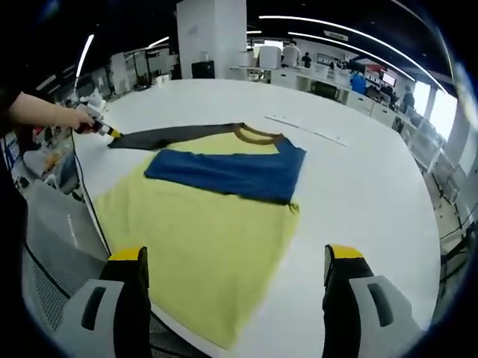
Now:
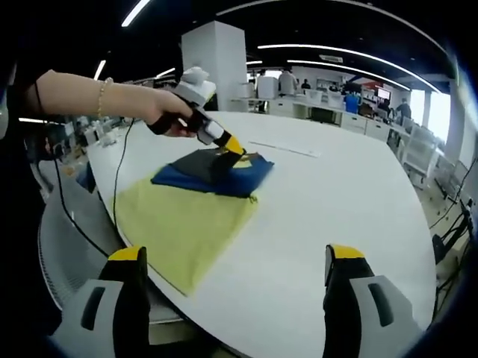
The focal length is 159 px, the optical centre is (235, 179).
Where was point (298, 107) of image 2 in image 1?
[301, 80]
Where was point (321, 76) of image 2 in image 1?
[323, 51]
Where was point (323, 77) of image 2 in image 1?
[325, 52]
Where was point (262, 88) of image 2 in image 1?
[264, 57]
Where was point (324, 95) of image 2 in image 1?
[330, 71]
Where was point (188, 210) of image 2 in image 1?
[205, 225]
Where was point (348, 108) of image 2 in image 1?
[354, 88]
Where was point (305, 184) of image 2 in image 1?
[344, 183]
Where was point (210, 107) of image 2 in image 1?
[207, 75]
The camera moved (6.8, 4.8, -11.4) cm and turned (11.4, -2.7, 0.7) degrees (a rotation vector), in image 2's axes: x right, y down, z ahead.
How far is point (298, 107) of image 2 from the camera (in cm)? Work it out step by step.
Match in image 1: (301, 80)
Lens distortion: too large to triangulate
Estimated depth: about 233.2 cm
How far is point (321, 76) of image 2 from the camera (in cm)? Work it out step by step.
Match in image 1: (323, 51)
Lens distortion: too large to triangulate
Estimated depth: about 462.1 cm
